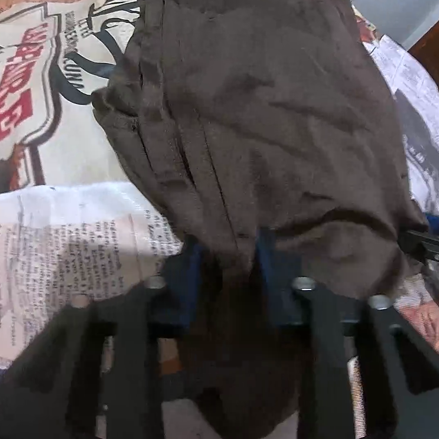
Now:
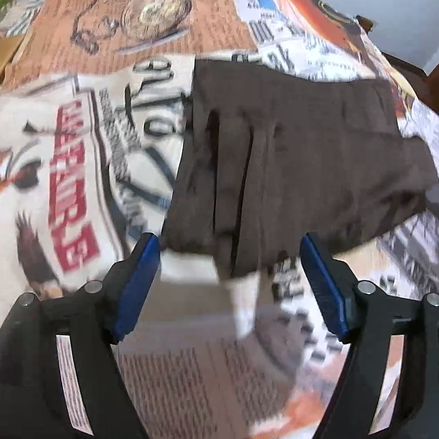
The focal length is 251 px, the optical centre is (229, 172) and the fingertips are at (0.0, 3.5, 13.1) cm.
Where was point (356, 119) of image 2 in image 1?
[314, 24]
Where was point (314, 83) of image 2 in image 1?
out of view
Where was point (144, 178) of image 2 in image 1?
[91, 54]
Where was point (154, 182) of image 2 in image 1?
[101, 56]
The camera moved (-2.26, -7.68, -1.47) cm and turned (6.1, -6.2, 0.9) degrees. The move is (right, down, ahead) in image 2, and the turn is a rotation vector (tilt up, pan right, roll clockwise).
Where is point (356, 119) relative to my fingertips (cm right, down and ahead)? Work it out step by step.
In image 1: (314, 24)
Lens distortion: too large to triangulate
Depth by eye ≈ 23.5 cm
Right of the camera ≈ 13.4 cm
Down from the camera ≈ -5.6 cm
Offset = (right, down, depth) - fingertips = (13.4, -5.6, 23.5) - (0.0, 3.5, 13.1) = (13.4, -9.1, 10.4) cm
If I closed now, would that point be between the fingertips? no
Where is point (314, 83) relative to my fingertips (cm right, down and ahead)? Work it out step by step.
In image 1: out of view, so can't triangulate
Depth by eye ≈ 24.7 cm
Right of the camera ≈ 9.2 cm
Down from the camera ≈ -9.6 cm
Offset = (right, down, depth) - fingertips = (9.2, -9.6, 24.7) - (0.0, 3.5, 13.1) = (9.2, -13.1, 11.6) cm
If I closed now, would that point be between the fingertips? no
